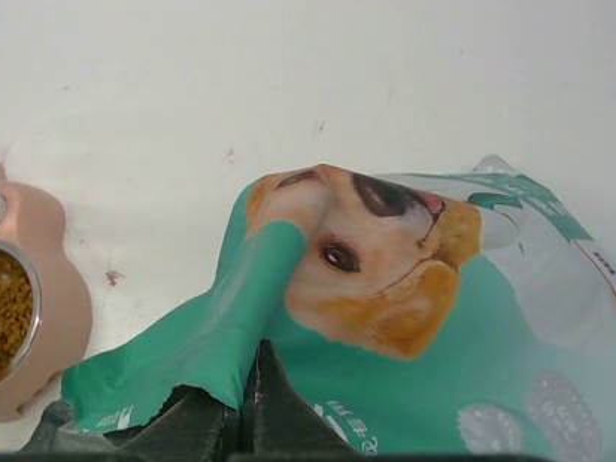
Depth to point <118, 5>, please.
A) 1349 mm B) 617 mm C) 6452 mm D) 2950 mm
B

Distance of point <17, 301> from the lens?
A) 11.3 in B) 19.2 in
B

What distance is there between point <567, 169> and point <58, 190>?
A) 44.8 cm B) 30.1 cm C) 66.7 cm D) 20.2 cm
A

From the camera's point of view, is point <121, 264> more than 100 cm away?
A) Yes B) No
B

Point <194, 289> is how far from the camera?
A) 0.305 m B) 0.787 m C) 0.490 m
C

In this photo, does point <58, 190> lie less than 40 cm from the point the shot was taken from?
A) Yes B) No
B

